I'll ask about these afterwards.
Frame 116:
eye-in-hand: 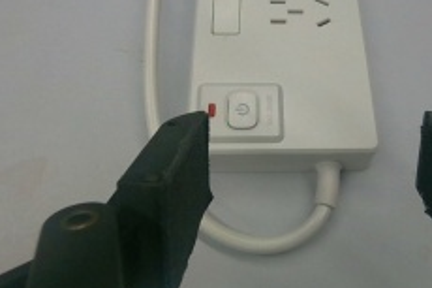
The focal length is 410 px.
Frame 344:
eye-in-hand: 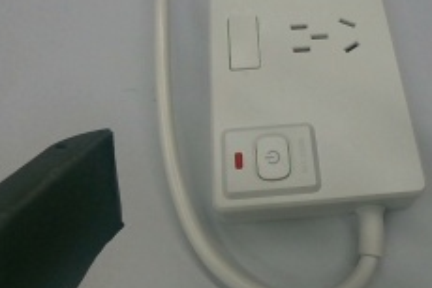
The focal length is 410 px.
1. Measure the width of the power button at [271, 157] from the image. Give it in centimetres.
1.3
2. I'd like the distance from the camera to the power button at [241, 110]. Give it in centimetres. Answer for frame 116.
18.2
